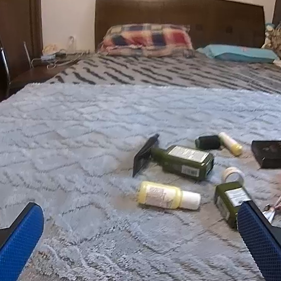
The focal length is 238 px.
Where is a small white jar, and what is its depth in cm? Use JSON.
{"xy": [233, 175], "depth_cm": 34.0}
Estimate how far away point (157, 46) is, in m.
1.51
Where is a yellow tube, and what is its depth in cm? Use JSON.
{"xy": [231, 144], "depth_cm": 42.7}
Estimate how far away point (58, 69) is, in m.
1.46
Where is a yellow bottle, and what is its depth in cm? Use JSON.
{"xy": [167, 196], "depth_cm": 28.9}
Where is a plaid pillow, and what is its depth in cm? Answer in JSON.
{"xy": [147, 39], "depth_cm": 151.4}
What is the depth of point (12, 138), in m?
0.46
